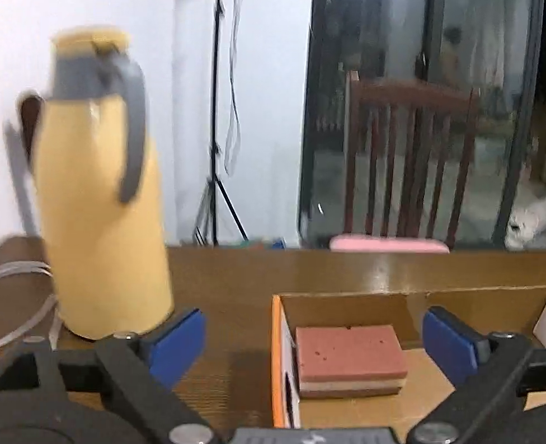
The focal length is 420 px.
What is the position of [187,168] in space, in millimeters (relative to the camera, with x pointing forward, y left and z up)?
(1895, 396, 245)

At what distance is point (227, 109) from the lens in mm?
1766

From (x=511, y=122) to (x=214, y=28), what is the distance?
1570 mm

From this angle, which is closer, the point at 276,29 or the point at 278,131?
the point at 276,29

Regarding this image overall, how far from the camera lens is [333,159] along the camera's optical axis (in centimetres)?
202.7

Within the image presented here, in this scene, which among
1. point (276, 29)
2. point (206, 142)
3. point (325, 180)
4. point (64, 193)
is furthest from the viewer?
point (325, 180)

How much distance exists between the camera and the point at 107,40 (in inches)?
12.72

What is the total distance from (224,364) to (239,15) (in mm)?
1603

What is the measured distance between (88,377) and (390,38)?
2.017m

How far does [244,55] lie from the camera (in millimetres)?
1701

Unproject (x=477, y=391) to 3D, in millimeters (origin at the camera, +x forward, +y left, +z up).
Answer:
(70, -39, -34)

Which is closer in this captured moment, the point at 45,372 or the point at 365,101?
the point at 45,372

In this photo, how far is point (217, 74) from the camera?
5.156 feet

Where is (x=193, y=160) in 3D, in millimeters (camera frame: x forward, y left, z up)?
(1878, 364, 278)

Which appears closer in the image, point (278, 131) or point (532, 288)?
point (532, 288)

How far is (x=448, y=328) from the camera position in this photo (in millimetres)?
118

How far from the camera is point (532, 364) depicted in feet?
0.262

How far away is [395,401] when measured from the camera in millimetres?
346

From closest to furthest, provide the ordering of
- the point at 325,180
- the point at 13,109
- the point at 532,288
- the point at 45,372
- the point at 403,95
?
the point at 45,372, the point at 532,288, the point at 13,109, the point at 403,95, the point at 325,180

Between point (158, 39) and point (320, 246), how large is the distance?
1244 mm

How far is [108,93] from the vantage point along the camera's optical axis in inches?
13.30

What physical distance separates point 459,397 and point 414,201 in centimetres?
163.9

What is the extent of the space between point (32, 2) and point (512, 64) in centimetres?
209.6
